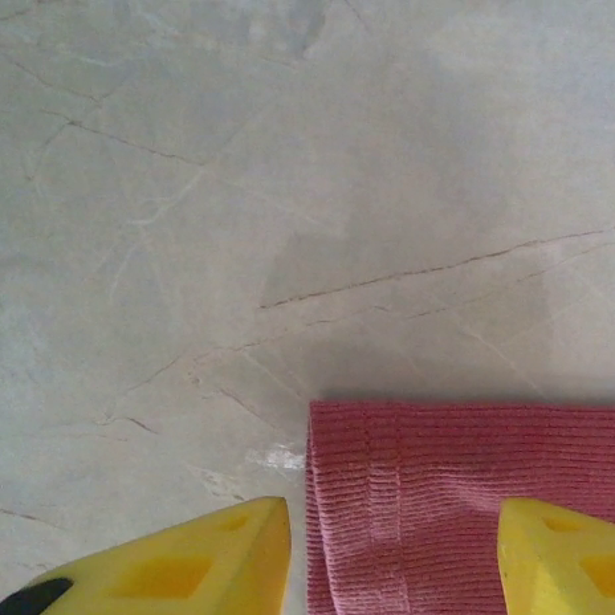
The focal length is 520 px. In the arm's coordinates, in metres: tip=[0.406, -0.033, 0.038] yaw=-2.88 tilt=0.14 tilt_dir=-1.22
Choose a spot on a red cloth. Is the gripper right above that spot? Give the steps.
Red cloth: pixel (408, 481)
Where the gripper would land: (389, 477)
Error right in the image ≈ 0.004 m
Error up in the image ≈ -0.002 m
Image right, in the arm's axes = (cos(yaw), sin(yaw)) = (cos(-2.88), sin(-2.88)) = (-0.966, -0.259)
Image up, in the arm's axes = (-sin(yaw), cos(yaw)) = (0.259, -0.966)
Move = error right × image right + error up × image up = 0.004 × (-0.966, -0.259) + (-0.002) × (0.259, -0.966) = (-0.004, 0.001) m
New position = tip + move = (0.406, -0.033) + (-0.004, 0.001) = (0.402, -0.032) m
Length of the move = √((-0.004)² + 0.001²) = 0.004 m
Lined up (within 0.02 m)? 0.004 < 0.02, so yes
